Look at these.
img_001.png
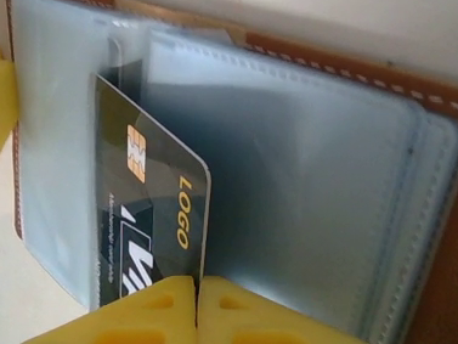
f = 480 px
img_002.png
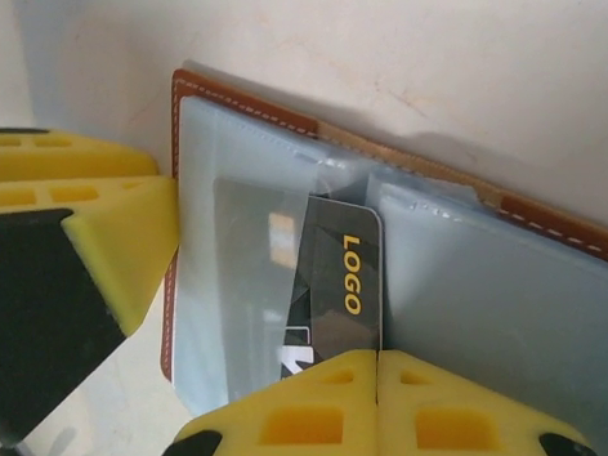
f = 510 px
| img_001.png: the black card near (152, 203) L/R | left |
